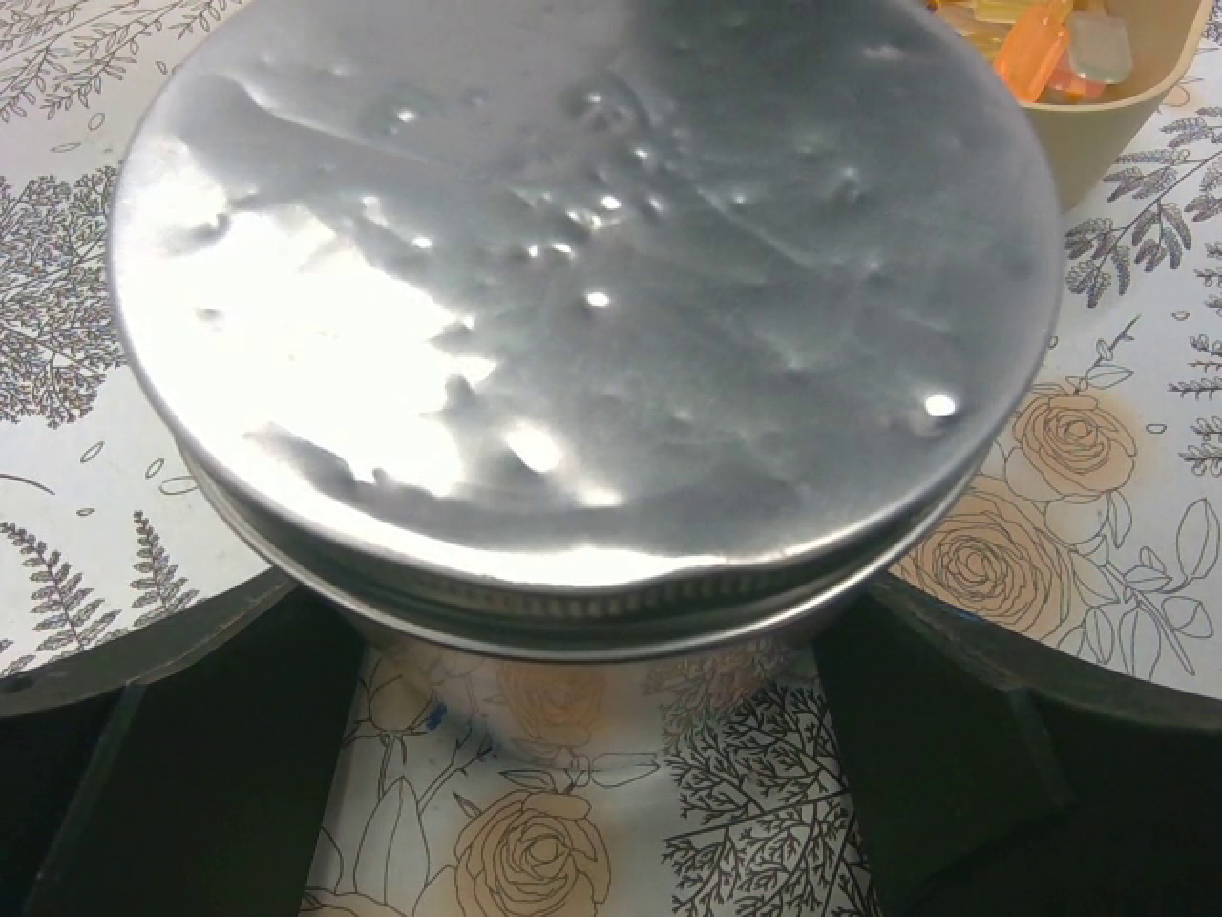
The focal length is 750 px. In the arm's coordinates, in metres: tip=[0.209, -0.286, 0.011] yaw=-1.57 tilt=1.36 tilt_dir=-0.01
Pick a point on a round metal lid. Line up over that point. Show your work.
Round metal lid: at (527, 295)
Spot straight below the gripper: (589, 556)
Error right in the image ≈ -0.007 m
Error up in the image ≈ -0.014 m, ignoring height (the point only appears above the landing spot because of the viewpoint)
Image right, in the arm's axes = (cos(yaw), sin(yaw)) = (cos(-1.57), sin(-1.57)) = (0.001, -1.000)
Image up, in the arm's axes = (-sin(yaw), cos(yaw)) = (1.000, 0.001)
Move = error right × image right + error up × image up = -0.007 × (0.001, -1.000) + (-0.014) × (1.000, 0.001) = (-0.014, 0.007) m
Target = tip + move = (0.209, -0.286) + (-0.014, 0.007) = (0.195, -0.279) m
Length of the move = √((-0.014)² + 0.007²) = 0.016 m
Lined up to begin with (within 0.02 m)? 0.016 < 0.02, so yes
